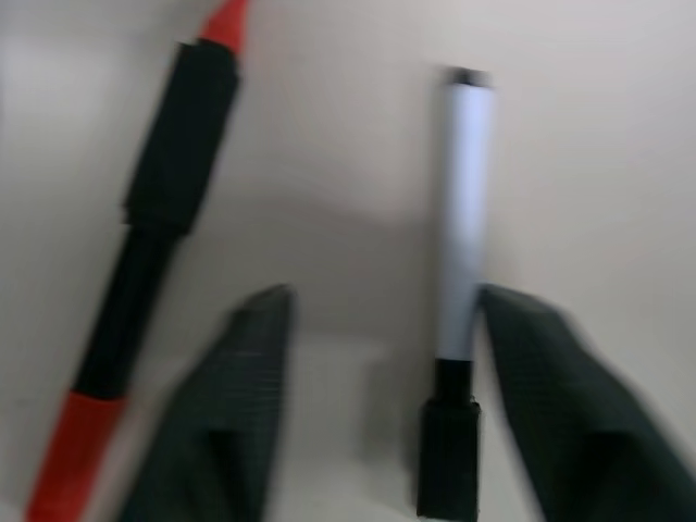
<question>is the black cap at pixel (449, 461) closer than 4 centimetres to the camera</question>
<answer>nope</answer>
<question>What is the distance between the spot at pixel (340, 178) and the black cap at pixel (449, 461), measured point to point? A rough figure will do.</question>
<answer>roughly 7 centimetres</answer>
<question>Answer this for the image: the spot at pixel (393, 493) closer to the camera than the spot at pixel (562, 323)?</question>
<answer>nope</answer>
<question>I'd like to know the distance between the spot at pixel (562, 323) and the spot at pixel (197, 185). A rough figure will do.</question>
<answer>roughly 8 centimetres</answer>
